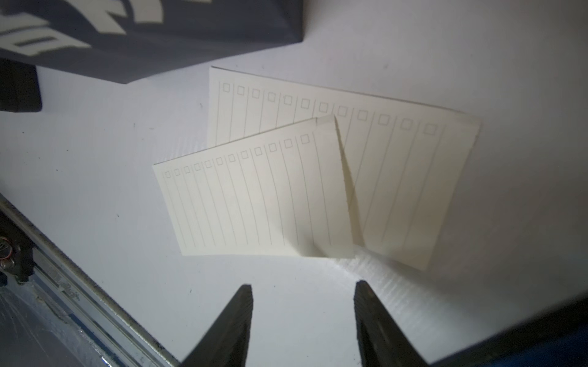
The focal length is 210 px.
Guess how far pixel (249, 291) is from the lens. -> 91mm
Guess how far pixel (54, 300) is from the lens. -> 258mm
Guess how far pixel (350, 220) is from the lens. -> 113mm
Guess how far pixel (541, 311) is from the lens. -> 92mm
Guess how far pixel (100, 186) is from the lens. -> 180mm
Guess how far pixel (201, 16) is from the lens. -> 76mm
